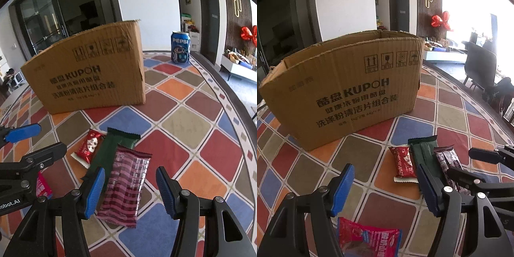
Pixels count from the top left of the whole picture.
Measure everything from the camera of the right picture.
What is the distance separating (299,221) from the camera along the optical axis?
4.6cm

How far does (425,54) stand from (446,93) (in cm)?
210.3

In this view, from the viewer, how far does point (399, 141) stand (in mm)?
202

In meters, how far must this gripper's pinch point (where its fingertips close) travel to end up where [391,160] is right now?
0.05

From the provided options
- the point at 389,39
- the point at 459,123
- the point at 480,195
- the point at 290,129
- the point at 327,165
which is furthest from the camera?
the point at 459,123

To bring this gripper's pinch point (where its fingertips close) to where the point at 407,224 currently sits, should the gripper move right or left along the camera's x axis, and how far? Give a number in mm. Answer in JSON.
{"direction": "right", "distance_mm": 29}

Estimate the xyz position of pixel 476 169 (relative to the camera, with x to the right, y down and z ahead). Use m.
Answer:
(0.157, 0.069, 0.157)

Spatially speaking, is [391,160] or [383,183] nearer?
[383,183]

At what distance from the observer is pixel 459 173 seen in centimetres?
11.2

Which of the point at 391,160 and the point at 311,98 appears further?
the point at 391,160

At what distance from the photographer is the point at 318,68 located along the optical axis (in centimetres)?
10.5

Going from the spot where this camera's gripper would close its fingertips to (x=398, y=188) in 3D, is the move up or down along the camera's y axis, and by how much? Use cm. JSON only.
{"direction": "down", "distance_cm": 4.1}

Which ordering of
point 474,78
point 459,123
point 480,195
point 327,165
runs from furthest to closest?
1. point 474,78
2. point 459,123
3. point 327,165
4. point 480,195

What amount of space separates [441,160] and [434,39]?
2727mm

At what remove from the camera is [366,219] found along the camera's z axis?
0.12 m

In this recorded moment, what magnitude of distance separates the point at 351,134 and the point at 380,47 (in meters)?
0.15

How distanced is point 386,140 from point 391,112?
0.05 m

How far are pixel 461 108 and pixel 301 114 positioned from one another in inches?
12.73

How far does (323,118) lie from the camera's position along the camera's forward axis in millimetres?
157

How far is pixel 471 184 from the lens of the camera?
0.296ft

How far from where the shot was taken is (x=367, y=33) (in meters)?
0.20

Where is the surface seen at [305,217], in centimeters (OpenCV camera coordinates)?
(-12.2, 13.3, 11.7)

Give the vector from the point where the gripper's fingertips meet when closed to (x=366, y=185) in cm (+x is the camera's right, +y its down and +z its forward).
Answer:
(-2.7, 3.9, 2.8)

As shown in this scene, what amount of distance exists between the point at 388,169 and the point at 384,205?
54 mm

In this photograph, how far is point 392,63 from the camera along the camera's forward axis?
14.2 centimetres

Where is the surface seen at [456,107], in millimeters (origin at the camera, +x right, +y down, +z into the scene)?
(173, -52, 255)

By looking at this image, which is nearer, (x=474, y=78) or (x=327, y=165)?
(x=327, y=165)
